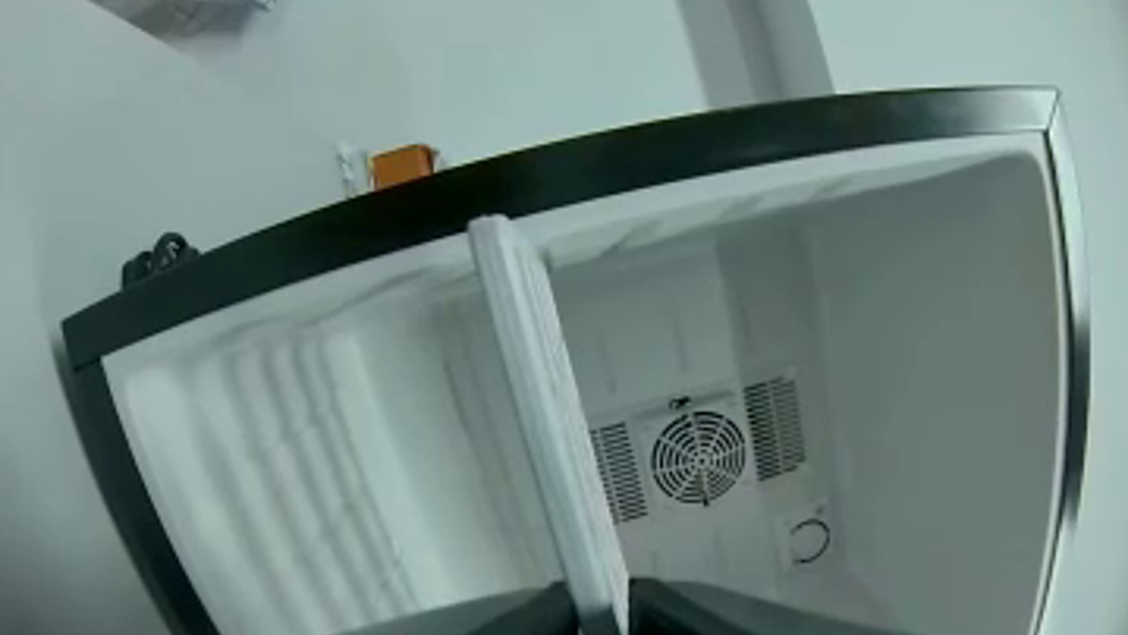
Operator: Would a 4.2 inches slot accommodate the round fan vent widthwise? Write 1 for yes and 0 for no.
Robot: 1
Operator: What's the camera's distance to the round fan vent? Round it.
Robot: Roughly 16 inches from the viewpoint.
